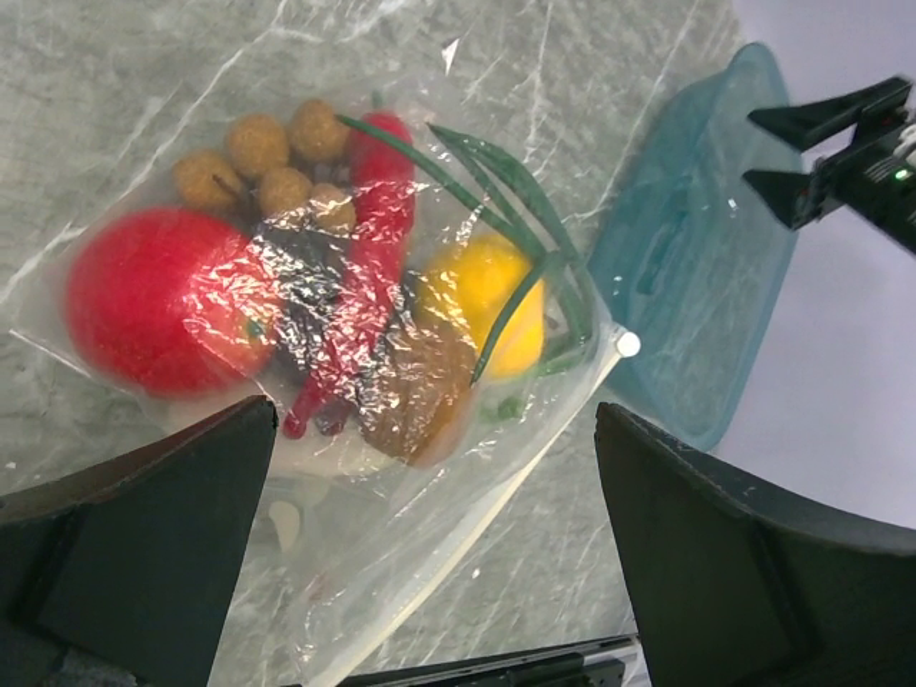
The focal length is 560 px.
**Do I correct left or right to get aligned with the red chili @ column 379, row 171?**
left

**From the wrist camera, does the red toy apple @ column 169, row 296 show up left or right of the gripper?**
left

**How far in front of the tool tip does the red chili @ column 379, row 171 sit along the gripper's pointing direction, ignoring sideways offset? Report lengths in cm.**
around 13 cm

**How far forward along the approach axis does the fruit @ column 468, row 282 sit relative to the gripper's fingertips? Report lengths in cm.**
around 11 cm

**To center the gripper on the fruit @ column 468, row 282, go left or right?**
right

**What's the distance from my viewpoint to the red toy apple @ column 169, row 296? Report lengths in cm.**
around 20 cm

